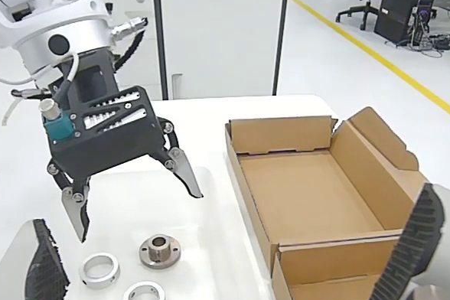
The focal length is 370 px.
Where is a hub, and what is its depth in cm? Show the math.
Position in the image: (161, 252)
Endpoints: (139, 252), (180, 252)
Apparent span = 180 - 139 = 41 px
True span ≈ 5.6 cm
Distance = focal length * true span / apparent span = 370 * 5.6 / 41 = 50.5 cm
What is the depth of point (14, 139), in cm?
187.6
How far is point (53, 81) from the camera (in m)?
0.289
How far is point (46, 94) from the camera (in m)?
0.300
